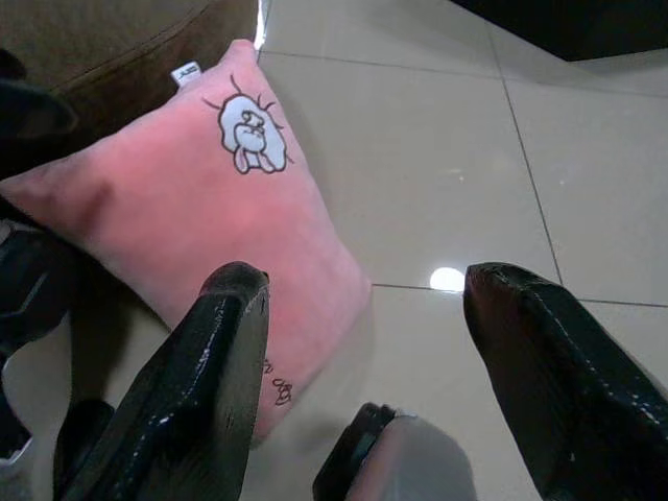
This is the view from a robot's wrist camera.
Q: Which is the more faraway one, the spot at (170, 25) or the spot at (439, 151)? Reply in plain English.
A: Of the spot at (170, 25) and the spot at (439, 151), the one sitting further away is the spot at (439, 151).
Q: Is the spot at (317, 327) in excess of 200 mm from the lens?
A: yes
Q: Depth ordering question: the spot at (27, 76) in front of the spot at (39, 467) relative to the camera?
A: yes
Q: How far does the camera sit from the spot at (415, 287)? Reply in plain English.
A: The camera sees the spot at (415, 287) at a depth of 636 mm.
